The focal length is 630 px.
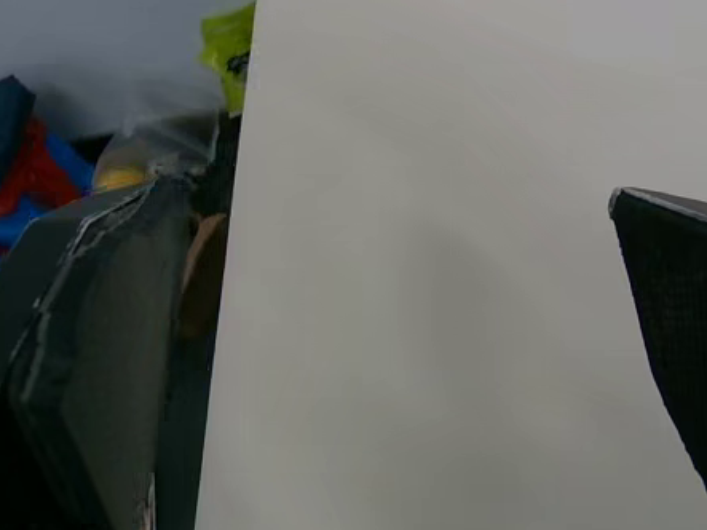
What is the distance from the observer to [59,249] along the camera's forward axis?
0.217ft

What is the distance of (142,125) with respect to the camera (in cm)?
101.5

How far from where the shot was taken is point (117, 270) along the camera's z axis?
0.07 metres

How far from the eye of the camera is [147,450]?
3.03 inches

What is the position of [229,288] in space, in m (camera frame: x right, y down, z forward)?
(-0.044, 0.008, 0.223)

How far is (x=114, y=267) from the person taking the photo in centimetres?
6.7

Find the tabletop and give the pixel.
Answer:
(490,99)

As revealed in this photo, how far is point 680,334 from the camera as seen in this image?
80mm

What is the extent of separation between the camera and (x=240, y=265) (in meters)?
0.23

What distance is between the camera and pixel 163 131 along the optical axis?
1.00 meters
